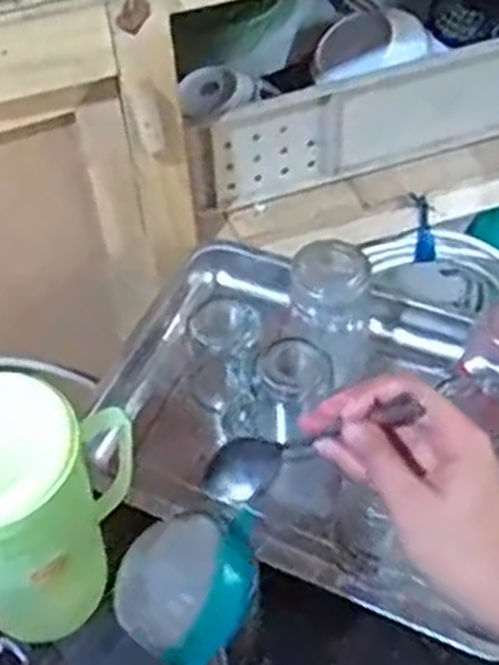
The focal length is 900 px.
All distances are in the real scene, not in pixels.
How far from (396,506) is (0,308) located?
23.72 inches

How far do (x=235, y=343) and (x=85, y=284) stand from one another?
0.269 meters

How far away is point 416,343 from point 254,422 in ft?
0.560

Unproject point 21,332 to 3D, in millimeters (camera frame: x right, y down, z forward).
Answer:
(-251, 0, 987)

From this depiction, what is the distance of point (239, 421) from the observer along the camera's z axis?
0.768 meters

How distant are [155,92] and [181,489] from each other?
0.347 metres

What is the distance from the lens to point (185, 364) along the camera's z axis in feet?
2.924

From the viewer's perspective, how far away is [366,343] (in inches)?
33.28

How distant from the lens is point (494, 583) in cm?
46.3

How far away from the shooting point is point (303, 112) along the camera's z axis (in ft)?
3.147

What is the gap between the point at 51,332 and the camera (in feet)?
3.264

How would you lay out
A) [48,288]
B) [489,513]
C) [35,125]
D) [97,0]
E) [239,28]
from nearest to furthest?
[489,513], [97,0], [35,125], [48,288], [239,28]

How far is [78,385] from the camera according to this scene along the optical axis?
1.044 m

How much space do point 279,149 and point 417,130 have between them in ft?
0.527

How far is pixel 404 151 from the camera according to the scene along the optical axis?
3.371ft

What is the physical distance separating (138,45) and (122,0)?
0.044 metres

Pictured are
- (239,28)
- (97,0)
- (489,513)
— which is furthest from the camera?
(239,28)

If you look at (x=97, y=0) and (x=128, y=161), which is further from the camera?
(x=128, y=161)

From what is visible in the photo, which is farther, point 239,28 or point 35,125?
point 239,28

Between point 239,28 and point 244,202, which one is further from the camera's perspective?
point 239,28

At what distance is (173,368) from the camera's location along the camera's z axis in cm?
89.4

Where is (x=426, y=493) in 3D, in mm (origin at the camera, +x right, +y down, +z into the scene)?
(87, 79, 475)

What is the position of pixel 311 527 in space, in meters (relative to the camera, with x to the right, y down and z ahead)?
(0.046, 0.149, 0.733)
